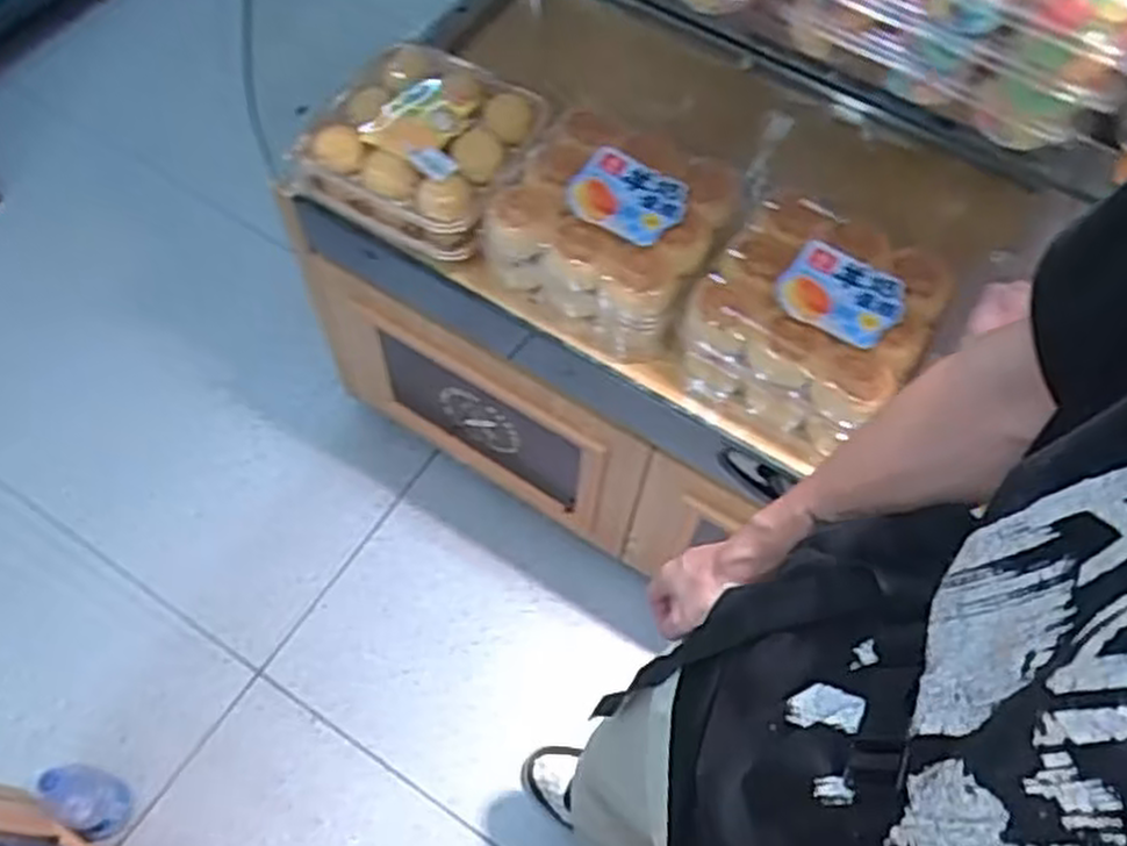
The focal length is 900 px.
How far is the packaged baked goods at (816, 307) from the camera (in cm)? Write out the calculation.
Opposite edges: (707, 273), (910, 372)
Real size ≈ 22.0 cm
Size in the image = sqrt((910 - 707)^2 + (372 - 273)^2) = 226 px
Depth = focal length * real size / size in the image = 900 * 22.0 / 226 = 87.6 cm
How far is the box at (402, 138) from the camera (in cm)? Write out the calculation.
Opposite edges: (292, 153), (478, 243)
Real size ≈ 21.4 cm
Size in the image = sqrt((478 - 292)^2 + (243 - 153)^2) = 207 px
Depth = focal length * real size / size in the image = 900 * 21.4 / 207 = 93.0 cm
